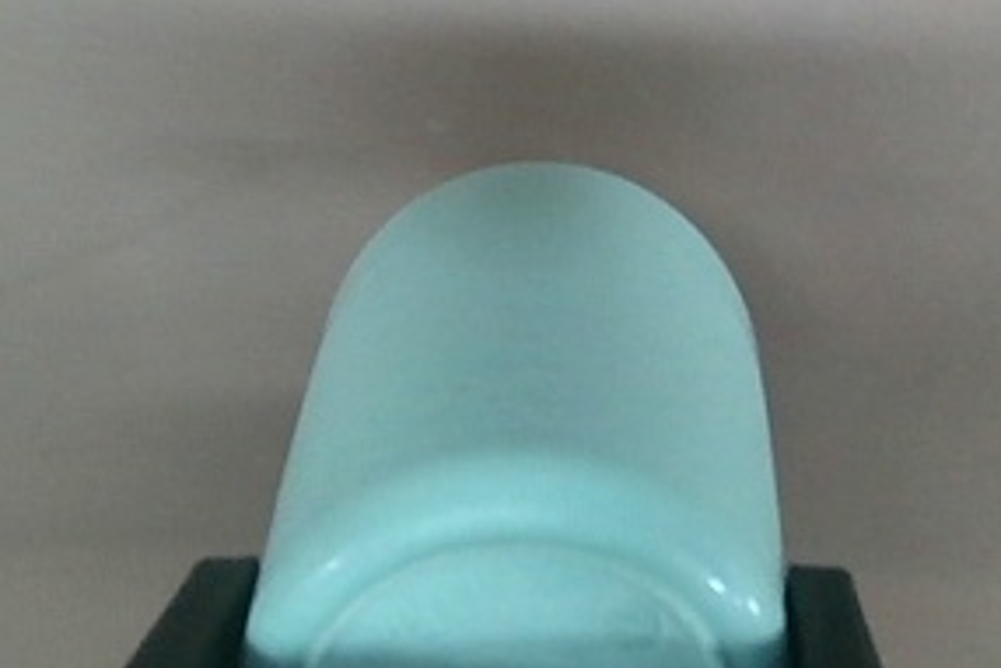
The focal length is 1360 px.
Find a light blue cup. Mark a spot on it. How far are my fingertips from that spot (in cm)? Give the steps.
Where the fingertips would meet: pixel (532, 634), depth ~ 16.4 cm
Light blue cup: pixel (516, 627), depth ~ 13.1 cm
Forward = object depth - fingertip depth = 13.1 - 16.4 = -3.3 cm
Right of the fingertips ~ 0.1 cm
Down from the fingertips ~ -1.3 cm
Straight-line distance = sqrt(forward**2 + right**2 + down**2) = sqrt((-3.3)**2 + 0.1**2 + (-1.3)**2) = 3.5 cm
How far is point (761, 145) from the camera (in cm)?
25.5
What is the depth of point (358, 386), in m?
0.160
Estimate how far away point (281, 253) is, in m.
0.254
